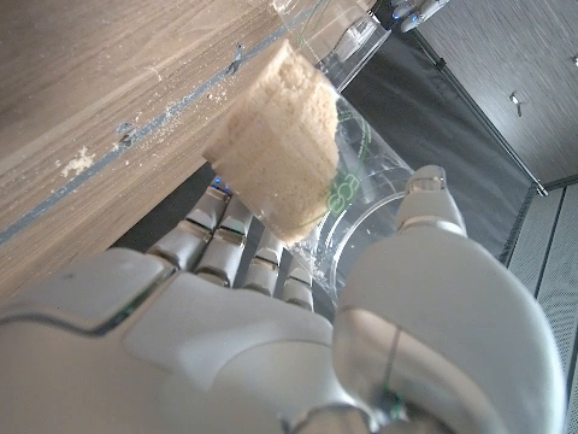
If I drew a straight line from the point at column 543, row 258 to the point at column 541, row 19, how long would it be in meters? -> 1.24 m
Of the point at column 497, row 37 and the point at column 555, row 322, which sits deeper in the scene? -> the point at column 497, row 37
Compute the depth of the point at column 572, row 156 in camera coordinates. Give it in meters. -> 1.77 m
Between the point at column 76, row 236 and the point at column 78, row 320, what's the distance in meters? -> 0.39 m
Say the depth of the point at column 78, row 320. Give it in meters. -> 0.05 m
